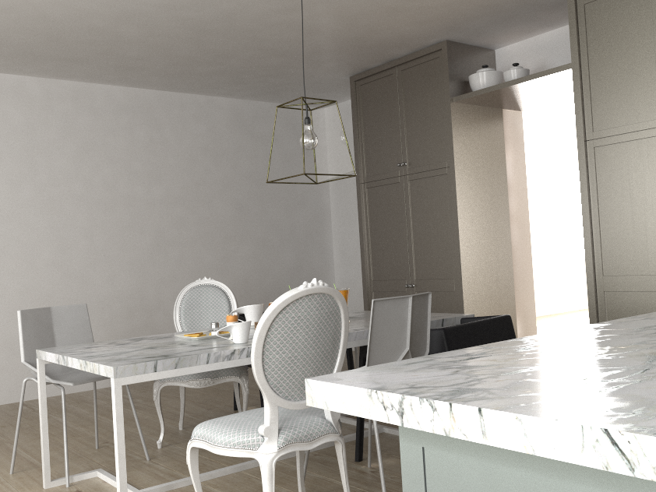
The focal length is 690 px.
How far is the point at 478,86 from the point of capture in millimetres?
4809

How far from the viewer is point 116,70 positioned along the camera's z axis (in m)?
5.07

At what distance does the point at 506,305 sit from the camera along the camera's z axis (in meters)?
5.11

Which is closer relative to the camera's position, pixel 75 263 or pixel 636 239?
pixel 636 239

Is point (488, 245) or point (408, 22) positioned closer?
point (408, 22)

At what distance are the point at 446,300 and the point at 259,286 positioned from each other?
1.93 meters

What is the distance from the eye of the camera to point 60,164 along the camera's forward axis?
518cm

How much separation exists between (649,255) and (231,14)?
9.02 feet

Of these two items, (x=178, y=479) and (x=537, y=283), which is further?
(x=537, y=283)

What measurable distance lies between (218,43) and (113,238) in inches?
70.5

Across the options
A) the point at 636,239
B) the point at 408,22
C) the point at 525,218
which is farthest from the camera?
the point at 525,218

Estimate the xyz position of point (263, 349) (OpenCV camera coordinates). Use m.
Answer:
(-0.19, 0.30, 2.04)

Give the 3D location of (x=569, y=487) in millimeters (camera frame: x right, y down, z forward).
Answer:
(255, 256, 737)

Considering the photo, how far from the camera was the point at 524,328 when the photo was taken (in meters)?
5.32

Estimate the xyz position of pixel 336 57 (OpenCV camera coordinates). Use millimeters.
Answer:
(66, -1395, 5125)

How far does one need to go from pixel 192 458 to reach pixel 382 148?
3622 millimetres

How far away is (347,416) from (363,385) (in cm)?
308

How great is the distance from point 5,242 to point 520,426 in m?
4.92

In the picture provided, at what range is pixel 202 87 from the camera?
18.8 feet

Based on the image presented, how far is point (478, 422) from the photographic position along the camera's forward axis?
2.36 feet

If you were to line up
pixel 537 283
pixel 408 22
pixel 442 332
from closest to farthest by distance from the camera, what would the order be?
pixel 442 332, pixel 408 22, pixel 537 283

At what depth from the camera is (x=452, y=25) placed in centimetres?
456

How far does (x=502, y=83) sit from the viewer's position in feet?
14.9
